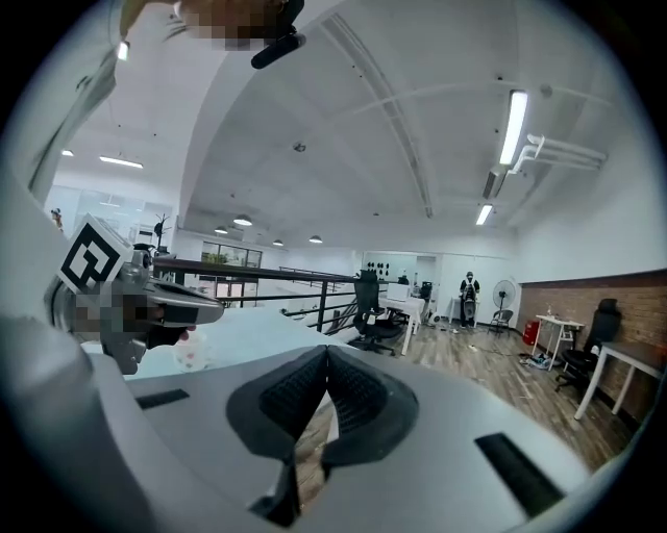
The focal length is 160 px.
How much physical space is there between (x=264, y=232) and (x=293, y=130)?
4417 millimetres

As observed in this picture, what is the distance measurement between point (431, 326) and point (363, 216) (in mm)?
4453

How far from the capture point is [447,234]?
4.28 m

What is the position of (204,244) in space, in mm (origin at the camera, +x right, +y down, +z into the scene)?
(-4583, -886, 4737)

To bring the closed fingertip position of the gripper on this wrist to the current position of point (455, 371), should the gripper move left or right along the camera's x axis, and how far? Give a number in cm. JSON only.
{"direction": "right", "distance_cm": 159.1}

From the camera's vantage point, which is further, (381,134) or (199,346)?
(381,134)

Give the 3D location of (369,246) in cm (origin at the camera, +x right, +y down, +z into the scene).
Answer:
(141.2, -83.1, 570.0)

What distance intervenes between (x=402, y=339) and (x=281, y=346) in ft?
8.56

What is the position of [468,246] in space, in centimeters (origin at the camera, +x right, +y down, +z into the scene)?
(417.9, -68.3, 386.6)

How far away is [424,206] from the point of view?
4.07m

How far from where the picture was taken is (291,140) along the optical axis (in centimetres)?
248.5

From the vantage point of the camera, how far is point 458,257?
13.296ft

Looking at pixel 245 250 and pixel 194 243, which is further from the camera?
pixel 245 250

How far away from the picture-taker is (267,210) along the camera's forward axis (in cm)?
574.2

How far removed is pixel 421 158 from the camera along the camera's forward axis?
2.34m

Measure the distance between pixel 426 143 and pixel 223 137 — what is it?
3770 mm

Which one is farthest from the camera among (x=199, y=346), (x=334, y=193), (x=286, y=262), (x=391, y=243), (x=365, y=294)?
(x=286, y=262)

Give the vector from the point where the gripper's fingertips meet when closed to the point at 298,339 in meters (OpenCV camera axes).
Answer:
(-0.139, 0.264, 0.546)

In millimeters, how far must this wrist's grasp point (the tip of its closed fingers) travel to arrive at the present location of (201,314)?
144

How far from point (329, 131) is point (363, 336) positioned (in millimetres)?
3573

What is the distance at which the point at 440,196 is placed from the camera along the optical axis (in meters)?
3.42

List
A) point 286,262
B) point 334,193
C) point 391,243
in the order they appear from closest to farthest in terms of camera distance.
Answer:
point 334,193 < point 391,243 < point 286,262

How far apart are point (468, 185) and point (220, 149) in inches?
218.51

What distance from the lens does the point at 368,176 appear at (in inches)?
136.55

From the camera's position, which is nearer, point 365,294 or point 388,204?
point 365,294

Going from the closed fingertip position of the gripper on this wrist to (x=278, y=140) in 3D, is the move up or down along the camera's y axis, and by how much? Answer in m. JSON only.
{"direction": "up", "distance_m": 2.566}

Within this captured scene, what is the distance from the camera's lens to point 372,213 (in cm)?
560.3
